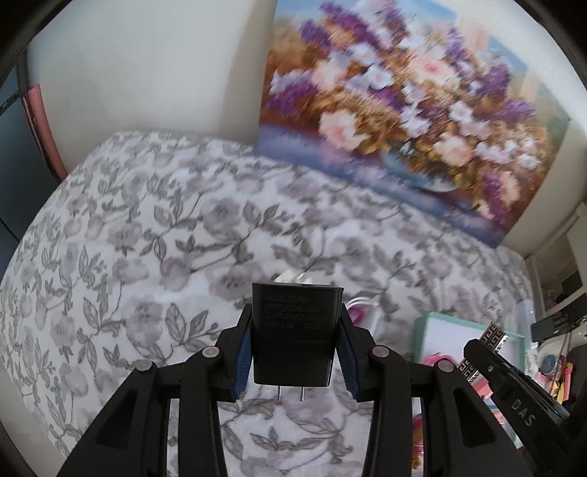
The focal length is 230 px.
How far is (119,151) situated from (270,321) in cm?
60.5

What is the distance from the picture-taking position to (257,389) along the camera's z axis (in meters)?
0.21

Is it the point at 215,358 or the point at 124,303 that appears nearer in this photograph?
the point at 215,358

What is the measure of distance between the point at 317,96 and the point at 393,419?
0.40 metres

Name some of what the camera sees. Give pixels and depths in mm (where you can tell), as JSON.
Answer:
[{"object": "lighter", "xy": [493, 336]}, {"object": "black plug adapter", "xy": [295, 338], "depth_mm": 96}, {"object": "floral cloth", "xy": [147, 239], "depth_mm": 292}]

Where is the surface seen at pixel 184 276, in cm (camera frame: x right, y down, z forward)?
(-14.1, 3.2, 26.9)

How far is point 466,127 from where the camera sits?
0.821 ft

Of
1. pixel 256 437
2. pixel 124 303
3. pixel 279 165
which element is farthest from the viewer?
pixel 279 165

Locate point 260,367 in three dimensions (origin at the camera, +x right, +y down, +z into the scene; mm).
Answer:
(-16, 56, 98)

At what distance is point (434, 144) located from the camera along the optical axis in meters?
0.30

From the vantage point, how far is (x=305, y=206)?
358 mm

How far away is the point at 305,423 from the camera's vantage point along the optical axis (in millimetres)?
196

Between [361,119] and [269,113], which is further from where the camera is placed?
[269,113]

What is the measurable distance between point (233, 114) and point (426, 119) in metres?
0.39

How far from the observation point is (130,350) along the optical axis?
20.5 centimetres

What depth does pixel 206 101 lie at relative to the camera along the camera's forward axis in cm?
40.6

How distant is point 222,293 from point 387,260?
241 millimetres

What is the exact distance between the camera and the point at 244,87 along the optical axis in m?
0.37
